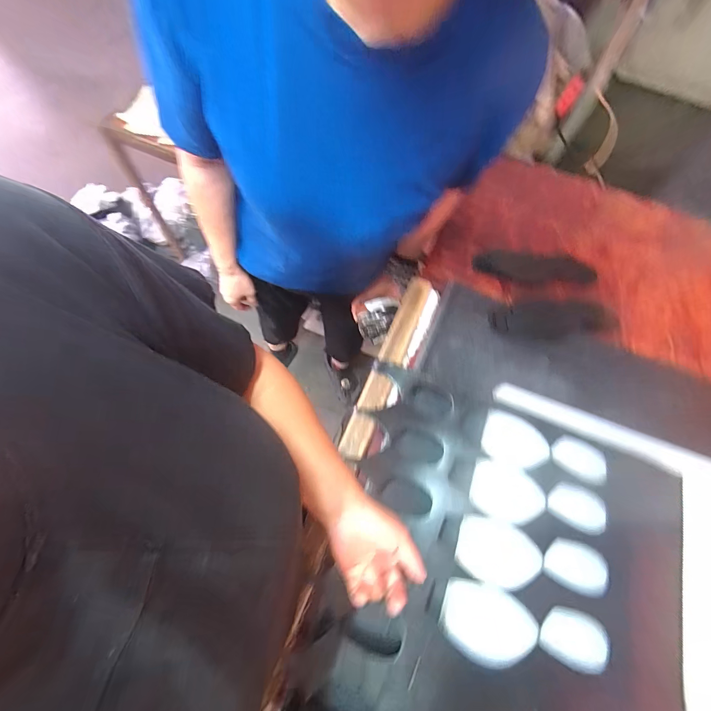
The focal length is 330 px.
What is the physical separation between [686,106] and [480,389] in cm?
176.5

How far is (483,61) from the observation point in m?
0.31

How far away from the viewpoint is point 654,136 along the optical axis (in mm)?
1377

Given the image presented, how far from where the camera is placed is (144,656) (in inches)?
6.43

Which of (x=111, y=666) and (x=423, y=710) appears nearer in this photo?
(x=111, y=666)

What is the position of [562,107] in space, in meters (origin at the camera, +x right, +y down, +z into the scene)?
(0.912, -1.090, 1.400)

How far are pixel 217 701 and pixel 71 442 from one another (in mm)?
163

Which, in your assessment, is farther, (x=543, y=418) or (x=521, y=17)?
(x=543, y=418)

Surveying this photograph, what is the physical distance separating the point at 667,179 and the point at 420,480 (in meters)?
2.01

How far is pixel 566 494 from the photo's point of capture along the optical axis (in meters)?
0.40

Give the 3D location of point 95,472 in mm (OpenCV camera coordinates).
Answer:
(-119, 53, 154)

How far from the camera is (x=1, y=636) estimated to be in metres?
0.13

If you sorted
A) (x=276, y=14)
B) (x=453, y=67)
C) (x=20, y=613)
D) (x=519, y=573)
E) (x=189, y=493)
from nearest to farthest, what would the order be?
(x=20, y=613) → (x=189, y=493) → (x=276, y=14) → (x=453, y=67) → (x=519, y=573)

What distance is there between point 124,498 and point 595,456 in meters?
0.50

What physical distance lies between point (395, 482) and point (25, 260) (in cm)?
39.9

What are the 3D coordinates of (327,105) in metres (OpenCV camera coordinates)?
(-0.029, -0.272, 0.352)

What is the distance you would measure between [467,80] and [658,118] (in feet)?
5.55

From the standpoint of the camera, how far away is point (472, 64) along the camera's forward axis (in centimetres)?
31.0

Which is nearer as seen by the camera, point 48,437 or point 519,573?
point 48,437

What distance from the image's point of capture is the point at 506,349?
1.633ft

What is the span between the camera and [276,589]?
243 mm

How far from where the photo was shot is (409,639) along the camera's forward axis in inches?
13.60

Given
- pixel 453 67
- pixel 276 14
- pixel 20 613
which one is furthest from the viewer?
pixel 453 67
